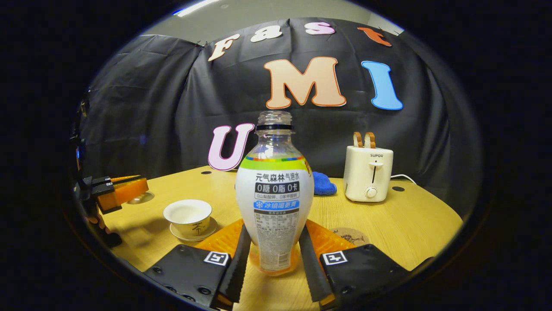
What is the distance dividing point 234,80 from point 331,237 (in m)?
0.929

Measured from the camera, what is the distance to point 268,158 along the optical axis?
0.088 meters

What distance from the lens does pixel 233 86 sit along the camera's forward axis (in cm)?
71.6

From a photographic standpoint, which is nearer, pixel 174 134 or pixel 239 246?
pixel 239 246

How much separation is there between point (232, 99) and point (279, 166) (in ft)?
2.659

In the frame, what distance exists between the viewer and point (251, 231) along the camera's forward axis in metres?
0.098

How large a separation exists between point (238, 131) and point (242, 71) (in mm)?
444

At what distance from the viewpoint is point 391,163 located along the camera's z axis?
28.1cm

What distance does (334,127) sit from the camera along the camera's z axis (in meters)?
0.566

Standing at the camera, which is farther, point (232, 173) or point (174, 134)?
point (174, 134)

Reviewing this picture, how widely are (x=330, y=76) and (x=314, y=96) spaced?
14.5 centimetres

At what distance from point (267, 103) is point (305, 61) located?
33.7 centimetres

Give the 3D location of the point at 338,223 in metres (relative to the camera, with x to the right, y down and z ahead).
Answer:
(0.139, 0.161, 0.253)

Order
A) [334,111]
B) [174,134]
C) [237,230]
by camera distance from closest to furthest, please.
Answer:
[237,230]
[334,111]
[174,134]

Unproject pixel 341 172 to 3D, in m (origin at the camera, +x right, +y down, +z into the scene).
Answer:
(0.307, 0.070, 0.589)

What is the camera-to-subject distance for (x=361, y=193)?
1.060ft

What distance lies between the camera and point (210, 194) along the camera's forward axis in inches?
16.17

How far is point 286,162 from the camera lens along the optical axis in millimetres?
87

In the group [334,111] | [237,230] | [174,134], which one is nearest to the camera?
[237,230]

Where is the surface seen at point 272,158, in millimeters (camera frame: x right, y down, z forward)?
(-2, 0, 87)

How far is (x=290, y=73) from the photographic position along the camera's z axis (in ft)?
1.926

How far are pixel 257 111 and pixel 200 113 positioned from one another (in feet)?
1.544

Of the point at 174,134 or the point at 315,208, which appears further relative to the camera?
the point at 174,134
